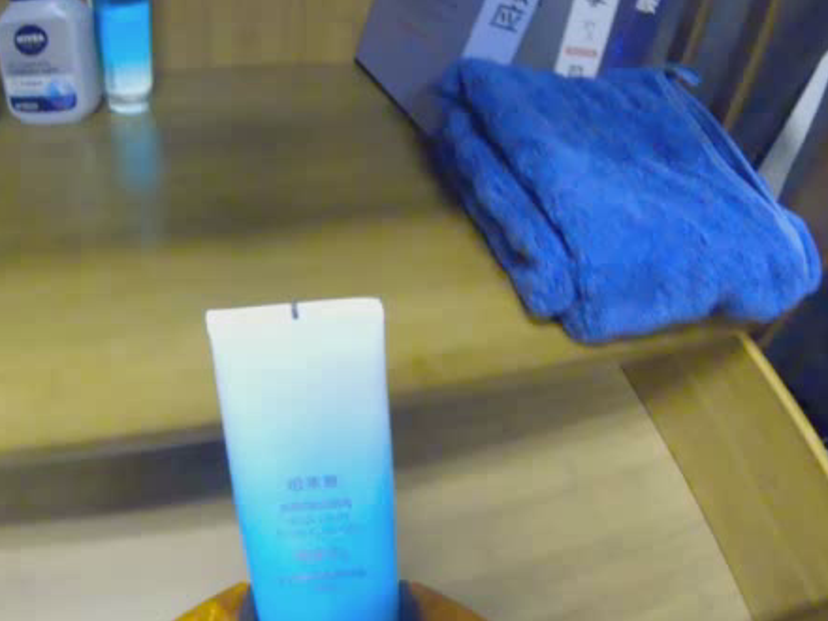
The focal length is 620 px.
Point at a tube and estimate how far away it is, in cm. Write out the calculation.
Pixel: (300, 354)
Edge pixels: (241, 528), (392, 514)
Size in the image = √((392 − 241)² + (528 − 514)²) = 152 px
Real size ≈ 3.3 cm
Distance = focal length × real size ÷ size in the image = 620 × 3.3 ÷ 152 = 13.5 cm
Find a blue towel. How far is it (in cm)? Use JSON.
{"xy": [644, 238], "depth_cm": 23.4}
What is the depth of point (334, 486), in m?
0.128
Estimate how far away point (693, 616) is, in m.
0.291
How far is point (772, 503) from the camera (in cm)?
28.4
